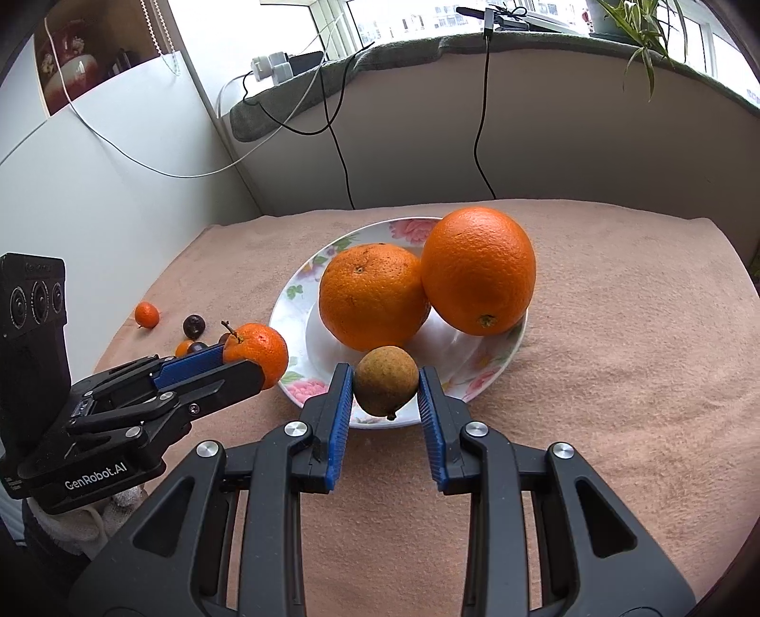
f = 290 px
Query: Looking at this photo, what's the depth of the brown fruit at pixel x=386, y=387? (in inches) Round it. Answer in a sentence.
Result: The brown fruit at pixel x=386, y=387 lies at roughly 4 inches from the camera.
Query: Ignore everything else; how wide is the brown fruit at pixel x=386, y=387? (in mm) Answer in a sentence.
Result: Measured across, the brown fruit at pixel x=386, y=387 comes to 25 millimeters.
